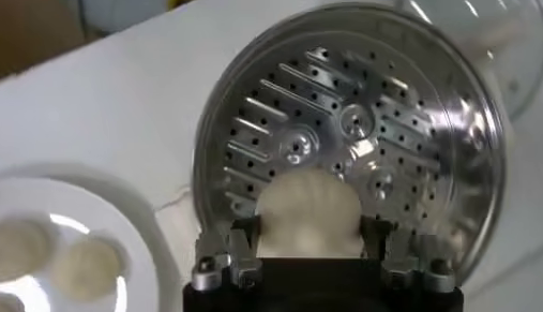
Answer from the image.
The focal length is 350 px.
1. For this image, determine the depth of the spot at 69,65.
approximately 0.463 metres
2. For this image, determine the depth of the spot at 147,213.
approximately 0.489 metres
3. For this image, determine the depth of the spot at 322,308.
approximately 0.130 metres
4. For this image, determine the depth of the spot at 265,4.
approximately 0.487 metres
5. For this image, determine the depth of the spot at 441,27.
approximately 0.515 metres
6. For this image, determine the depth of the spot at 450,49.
approximately 0.303 metres
